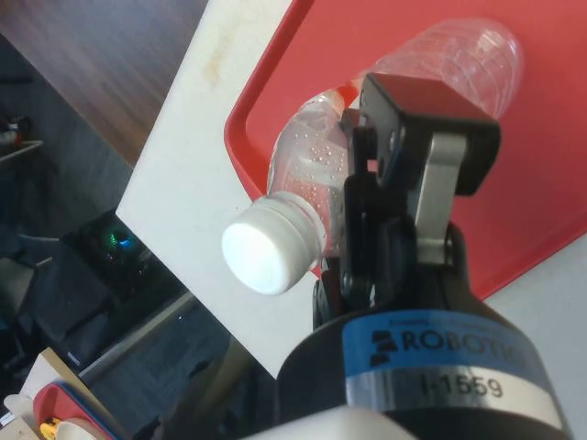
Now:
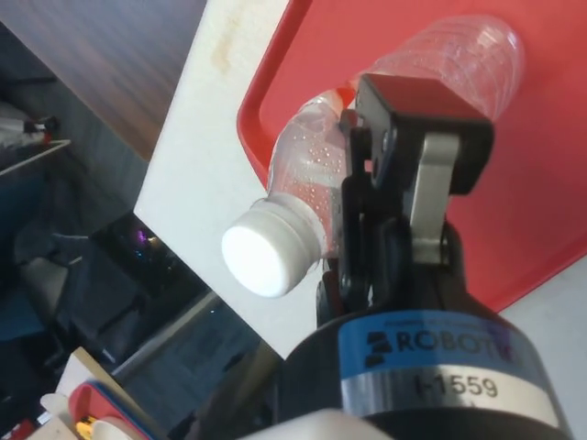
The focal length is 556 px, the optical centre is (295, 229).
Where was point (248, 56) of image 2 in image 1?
[237, 71]
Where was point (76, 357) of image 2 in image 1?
[44, 357]
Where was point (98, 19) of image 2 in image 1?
[92, 27]
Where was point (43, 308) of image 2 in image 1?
[7, 309]
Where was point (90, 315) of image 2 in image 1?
[56, 318]
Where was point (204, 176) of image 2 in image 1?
[188, 181]
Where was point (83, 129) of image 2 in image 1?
[56, 131]
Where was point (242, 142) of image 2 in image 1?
[228, 151]
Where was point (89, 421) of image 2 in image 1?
[53, 422]
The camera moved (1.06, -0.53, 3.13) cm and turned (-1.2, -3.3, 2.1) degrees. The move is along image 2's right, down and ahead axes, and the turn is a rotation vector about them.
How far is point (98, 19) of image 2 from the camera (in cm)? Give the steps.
Same point in image 1: (92, 27)
Lens distortion: small
Without the rotation = (92, 27) rotated by (1.2, 3.3, -2.1) degrees = (119, 25)
Shift in x = 119 - 98 = 21 px
Pixels from centre = 119 - 295 = -176 px
Depth = (focal length * move right - pixels from centre * move ahead) / shift = (556 * 1.06 - (-176) * 3.13) / 21 = (589.36 - (-550.88)) / 21 = 1140.24 / 21 = 54.3 cm
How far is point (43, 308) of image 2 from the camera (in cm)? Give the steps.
Same point in image 1: (7, 309)
Lens distortion: small
Without the rotation = (7, 309) rotated by (1.2, 3.3, -2.1) degrees = (50, 305)
Shift in x = 50 - 43 = 7 px, too small to triangulate
Depth by eye ~ 200.1 cm
